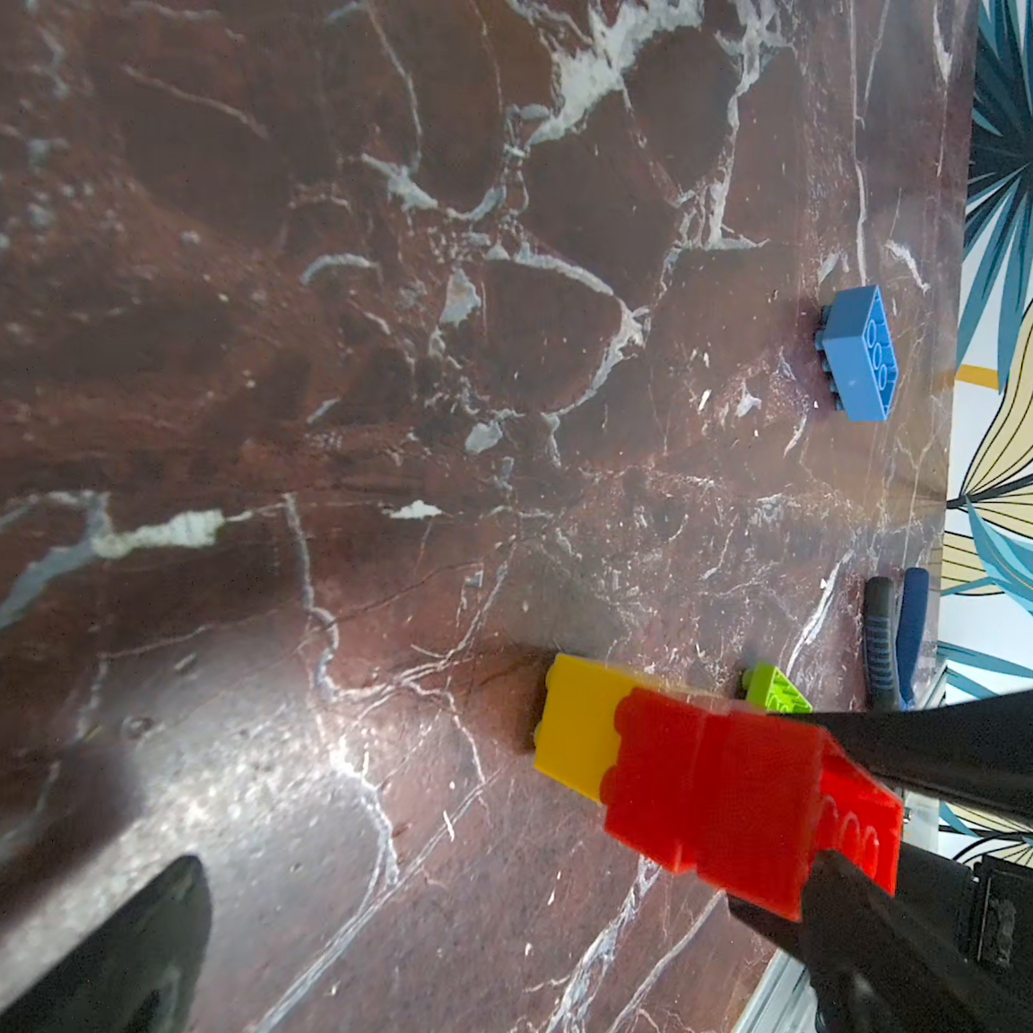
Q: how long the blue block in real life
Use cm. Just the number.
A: 7
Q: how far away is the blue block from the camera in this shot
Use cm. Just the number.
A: 30
